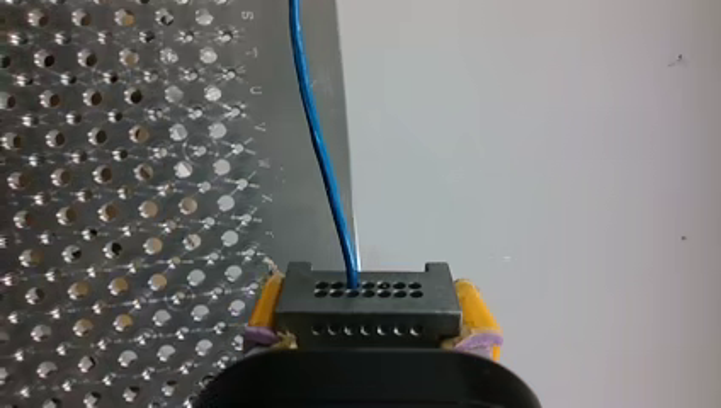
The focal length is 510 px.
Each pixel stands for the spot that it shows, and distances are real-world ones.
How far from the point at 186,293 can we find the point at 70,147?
0.096 m

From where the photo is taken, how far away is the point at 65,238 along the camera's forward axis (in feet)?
0.879

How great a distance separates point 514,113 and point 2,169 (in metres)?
0.287

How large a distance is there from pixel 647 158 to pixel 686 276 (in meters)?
0.089

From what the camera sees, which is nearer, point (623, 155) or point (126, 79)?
point (126, 79)

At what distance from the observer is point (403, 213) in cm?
31.0

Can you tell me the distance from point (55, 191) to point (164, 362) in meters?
0.107

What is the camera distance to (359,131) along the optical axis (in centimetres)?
30.0

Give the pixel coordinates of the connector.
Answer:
(366, 306)

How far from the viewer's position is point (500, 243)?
32.6 cm

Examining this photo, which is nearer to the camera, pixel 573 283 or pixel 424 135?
pixel 424 135

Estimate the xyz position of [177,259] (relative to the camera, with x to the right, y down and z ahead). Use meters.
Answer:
(-0.101, 0.022, 0.281)

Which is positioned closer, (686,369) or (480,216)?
(480,216)

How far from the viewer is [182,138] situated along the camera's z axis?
0.277 m

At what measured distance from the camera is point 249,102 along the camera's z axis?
283 mm

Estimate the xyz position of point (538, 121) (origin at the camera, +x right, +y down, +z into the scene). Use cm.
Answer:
(11.1, -6.1, 32.5)

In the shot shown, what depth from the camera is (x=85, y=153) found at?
267mm

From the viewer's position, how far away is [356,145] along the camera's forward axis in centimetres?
30.0
